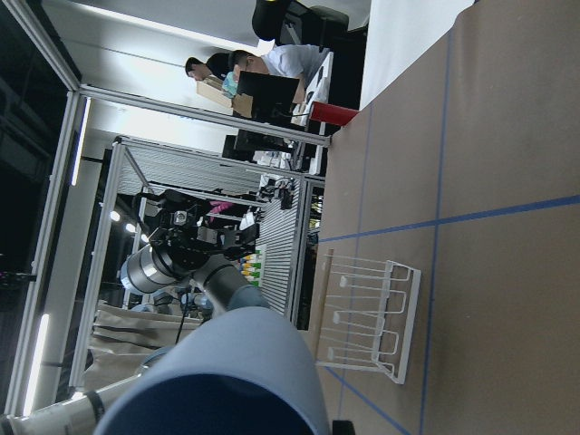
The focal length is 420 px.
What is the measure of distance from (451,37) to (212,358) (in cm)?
89.2

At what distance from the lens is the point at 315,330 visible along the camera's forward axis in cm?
85.5

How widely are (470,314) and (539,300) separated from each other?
139 millimetres

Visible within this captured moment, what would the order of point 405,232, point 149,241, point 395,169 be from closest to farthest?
point 149,241
point 405,232
point 395,169

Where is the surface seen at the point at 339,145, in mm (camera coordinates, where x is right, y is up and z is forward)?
(177, 254, 1507)

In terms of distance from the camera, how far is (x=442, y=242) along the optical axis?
0.763 metres

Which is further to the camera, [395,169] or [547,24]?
[395,169]

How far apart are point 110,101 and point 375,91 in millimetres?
925

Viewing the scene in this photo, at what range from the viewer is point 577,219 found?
19.36 inches

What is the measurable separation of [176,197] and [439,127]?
0.529 metres

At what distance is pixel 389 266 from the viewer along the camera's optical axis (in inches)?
37.35

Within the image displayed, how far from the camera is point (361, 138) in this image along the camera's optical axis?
1292 mm

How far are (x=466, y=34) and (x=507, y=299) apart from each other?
0.507 m

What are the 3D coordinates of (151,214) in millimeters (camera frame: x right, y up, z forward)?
(-232, 3, 700)

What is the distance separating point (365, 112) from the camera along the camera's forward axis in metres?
1.293

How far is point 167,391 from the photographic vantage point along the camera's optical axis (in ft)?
0.548

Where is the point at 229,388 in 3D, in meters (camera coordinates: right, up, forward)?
(-0.030, -0.085, 0.207)

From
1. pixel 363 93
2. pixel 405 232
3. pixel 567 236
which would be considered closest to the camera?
pixel 567 236

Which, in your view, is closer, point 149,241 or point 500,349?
point 500,349

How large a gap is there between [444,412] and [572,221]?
37.1 cm

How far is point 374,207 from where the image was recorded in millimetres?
1100

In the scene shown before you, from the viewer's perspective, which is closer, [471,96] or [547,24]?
[547,24]

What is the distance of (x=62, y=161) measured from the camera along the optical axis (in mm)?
1394
